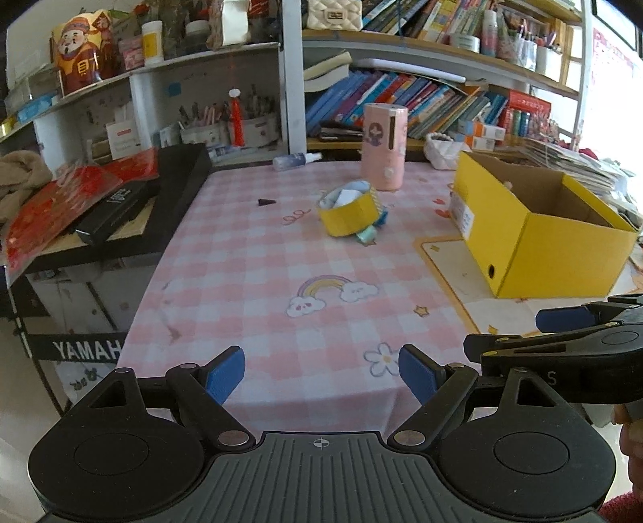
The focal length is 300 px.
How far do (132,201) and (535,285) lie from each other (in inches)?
25.21

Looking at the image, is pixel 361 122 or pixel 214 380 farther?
pixel 361 122

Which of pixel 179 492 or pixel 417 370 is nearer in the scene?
pixel 179 492

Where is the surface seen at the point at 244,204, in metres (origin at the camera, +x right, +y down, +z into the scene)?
(-0.139, -0.132, 0.513)

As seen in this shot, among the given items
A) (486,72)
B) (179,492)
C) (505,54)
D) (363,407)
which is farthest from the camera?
(486,72)

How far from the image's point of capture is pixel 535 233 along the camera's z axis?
0.259 m

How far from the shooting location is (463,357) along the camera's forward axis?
0.856 ft

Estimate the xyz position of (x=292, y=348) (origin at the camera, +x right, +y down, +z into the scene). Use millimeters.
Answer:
(-28, 65, 276)

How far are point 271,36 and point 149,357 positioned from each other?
72.3 centimetres

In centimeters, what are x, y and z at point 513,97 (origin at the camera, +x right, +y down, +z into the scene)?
(61.7, -58.5, 69.9)

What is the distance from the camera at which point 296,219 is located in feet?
1.521

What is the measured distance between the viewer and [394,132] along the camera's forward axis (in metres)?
0.478

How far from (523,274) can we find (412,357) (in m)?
0.262

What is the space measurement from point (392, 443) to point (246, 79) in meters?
0.982

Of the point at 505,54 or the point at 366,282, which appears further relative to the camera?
the point at 505,54

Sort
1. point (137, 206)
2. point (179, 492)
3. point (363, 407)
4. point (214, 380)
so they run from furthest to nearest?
point (137, 206) → point (363, 407) → point (214, 380) → point (179, 492)

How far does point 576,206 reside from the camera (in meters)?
0.378

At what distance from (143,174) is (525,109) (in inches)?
44.43

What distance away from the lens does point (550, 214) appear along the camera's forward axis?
454mm

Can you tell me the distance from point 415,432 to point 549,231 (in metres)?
0.308

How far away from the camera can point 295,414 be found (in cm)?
23.9

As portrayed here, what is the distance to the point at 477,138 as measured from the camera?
71.3 centimetres

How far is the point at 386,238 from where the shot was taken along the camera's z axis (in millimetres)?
420
